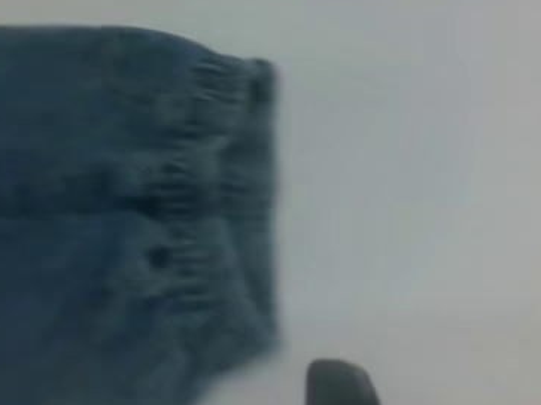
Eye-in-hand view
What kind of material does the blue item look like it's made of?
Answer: It looks like it's made of denim or a similar woven fabric.
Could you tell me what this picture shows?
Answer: A blurry view of a blue, denim-like garment with a gathered edge lying on a plain pale surface, with a dark rounded tip poking in at the bottom.
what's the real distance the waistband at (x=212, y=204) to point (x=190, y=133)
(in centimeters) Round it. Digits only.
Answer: 7
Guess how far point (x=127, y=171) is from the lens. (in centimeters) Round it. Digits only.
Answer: 58
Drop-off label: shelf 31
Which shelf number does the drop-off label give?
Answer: Shelf 31
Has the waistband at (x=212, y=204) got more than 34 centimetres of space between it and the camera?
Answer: yes
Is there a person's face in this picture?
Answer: No, there is no face in the picture.
